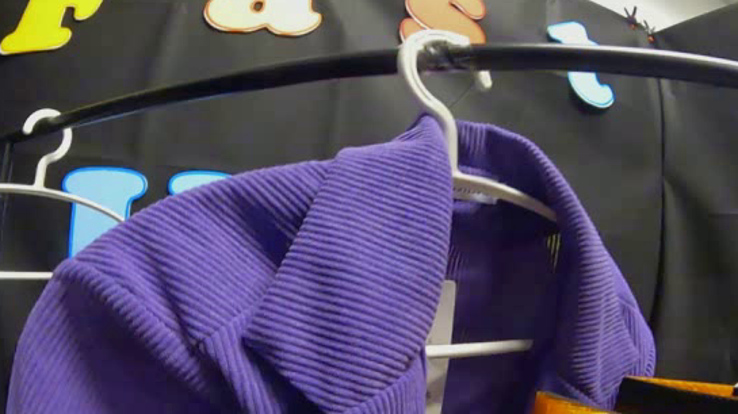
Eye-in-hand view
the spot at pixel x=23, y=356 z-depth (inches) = 5.0
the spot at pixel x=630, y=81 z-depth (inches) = 37.8
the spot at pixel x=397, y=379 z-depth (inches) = 6.4
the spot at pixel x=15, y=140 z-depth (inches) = 14.2
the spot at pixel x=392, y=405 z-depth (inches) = 6.2
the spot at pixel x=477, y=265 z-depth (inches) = 9.5
